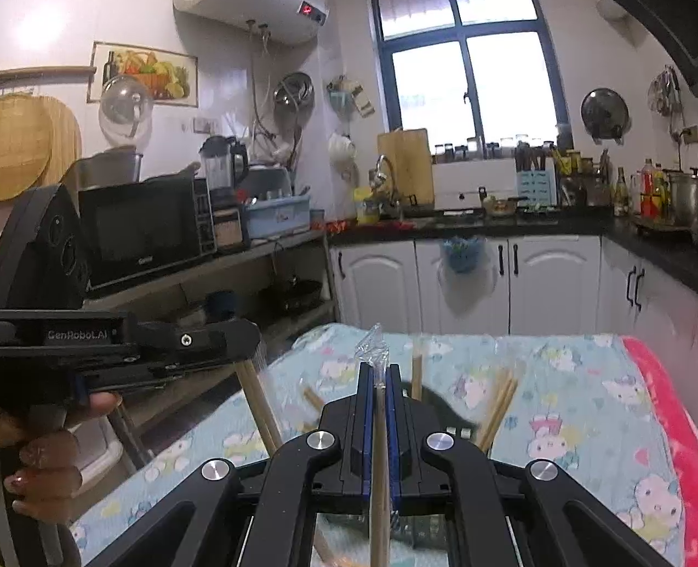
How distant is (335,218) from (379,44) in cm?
130.0

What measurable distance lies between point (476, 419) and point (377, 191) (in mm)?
1580

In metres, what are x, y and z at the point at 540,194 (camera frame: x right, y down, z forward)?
(1.039, -0.497, 1.586)

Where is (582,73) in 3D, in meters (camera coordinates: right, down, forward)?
(1.299, -1.232, 1.292)

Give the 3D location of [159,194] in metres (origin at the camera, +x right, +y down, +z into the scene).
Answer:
(-0.564, -0.261, 0.857)

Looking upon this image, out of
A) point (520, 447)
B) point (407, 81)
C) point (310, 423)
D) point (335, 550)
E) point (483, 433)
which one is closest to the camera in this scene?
point (483, 433)

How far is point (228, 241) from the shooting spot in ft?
3.721

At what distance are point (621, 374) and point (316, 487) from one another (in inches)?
23.97

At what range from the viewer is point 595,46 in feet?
3.896

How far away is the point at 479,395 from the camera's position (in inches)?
19.60

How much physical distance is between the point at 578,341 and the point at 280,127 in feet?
6.101

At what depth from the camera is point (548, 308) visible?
126.0 cm

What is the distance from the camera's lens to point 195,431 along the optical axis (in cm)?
50.7

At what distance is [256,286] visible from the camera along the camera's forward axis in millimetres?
1732

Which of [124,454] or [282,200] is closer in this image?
[124,454]

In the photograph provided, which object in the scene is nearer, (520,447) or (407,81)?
(520,447)

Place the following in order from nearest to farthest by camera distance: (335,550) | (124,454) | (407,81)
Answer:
(335,550)
(124,454)
(407,81)

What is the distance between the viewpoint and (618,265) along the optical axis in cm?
90.0

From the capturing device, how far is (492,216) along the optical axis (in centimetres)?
154.8

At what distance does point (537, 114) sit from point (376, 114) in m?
1.003

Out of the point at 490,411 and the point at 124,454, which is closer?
the point at 490,411

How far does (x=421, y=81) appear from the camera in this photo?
1.891 m

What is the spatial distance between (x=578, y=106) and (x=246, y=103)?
6.080ft
